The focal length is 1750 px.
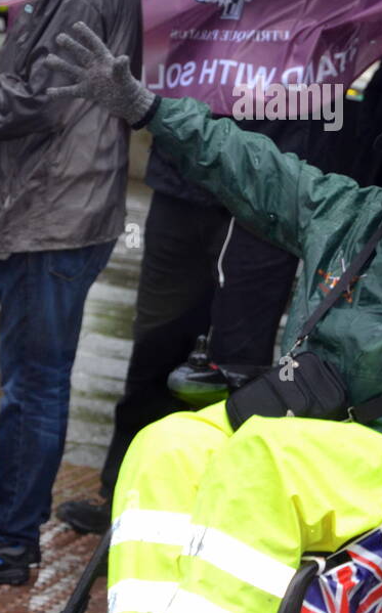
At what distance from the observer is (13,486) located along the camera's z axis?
5.29m

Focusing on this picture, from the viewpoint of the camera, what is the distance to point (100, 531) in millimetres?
5807

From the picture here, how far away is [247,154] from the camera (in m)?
4.34

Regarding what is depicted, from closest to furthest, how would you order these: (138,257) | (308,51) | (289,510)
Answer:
(289,510), (308,51), (138,257)

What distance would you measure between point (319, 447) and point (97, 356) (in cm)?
481

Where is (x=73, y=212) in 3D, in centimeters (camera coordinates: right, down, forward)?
(-35, -28, 519)

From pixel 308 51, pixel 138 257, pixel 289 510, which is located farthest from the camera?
pixel 138 257

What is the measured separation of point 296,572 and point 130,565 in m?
0.37

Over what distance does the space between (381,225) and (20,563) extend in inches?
66.7

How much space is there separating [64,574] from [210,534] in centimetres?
183

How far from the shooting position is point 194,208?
5.87 meters

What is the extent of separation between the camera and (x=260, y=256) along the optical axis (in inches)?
218

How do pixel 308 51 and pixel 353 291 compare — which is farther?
pixel 308 51

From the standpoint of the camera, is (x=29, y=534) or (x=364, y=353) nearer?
(x=364, y=353)

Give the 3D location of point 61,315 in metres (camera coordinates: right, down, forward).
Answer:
(-0.38, 0.03, 5.26)

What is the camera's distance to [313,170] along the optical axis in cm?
442

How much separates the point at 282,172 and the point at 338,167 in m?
1.87

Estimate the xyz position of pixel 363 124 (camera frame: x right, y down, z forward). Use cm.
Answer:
(61, -65, 621)

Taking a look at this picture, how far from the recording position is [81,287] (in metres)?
5.31

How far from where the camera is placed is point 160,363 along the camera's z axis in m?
6.05

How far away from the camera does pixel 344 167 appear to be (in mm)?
6225

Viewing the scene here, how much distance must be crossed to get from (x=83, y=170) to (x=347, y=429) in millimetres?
1650

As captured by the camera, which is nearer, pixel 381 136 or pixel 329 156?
pixel 381 136
